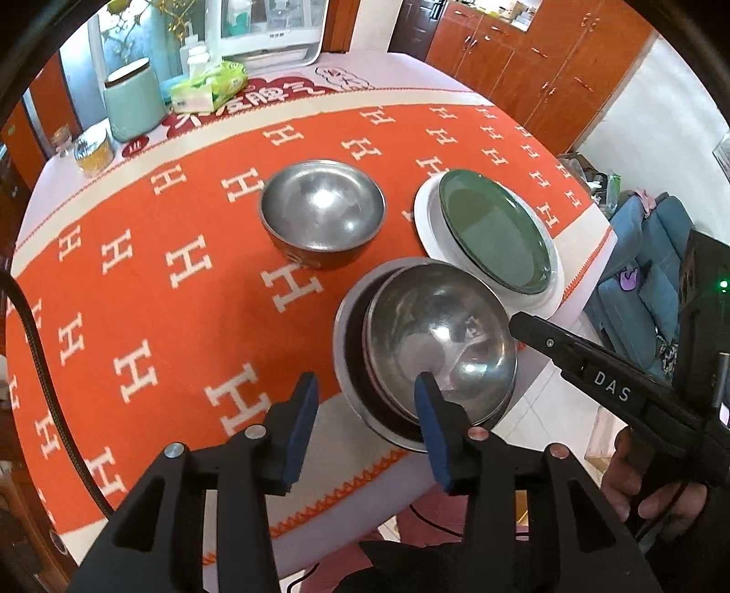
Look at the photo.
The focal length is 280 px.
Does the camera see the wider outer bowl seen at (346, 356) at a greater distance than the orange cloth seen at (182, 273)? (yes/no) Answer: no
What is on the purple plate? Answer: No purple plate; it's green and empty.
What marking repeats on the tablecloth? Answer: Pale letter H shapes repeat across the tablecloth.
Does pixel (360, 148) or the white plate seen at (426, 227) sit farther from the camera? Answer in a sentence. Answer: Pixel (360, 148) is more distant.
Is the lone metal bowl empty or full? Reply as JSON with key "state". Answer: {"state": "empty"}
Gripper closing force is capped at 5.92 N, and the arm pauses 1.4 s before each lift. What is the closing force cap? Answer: The closing force is capped at 5.92 N.
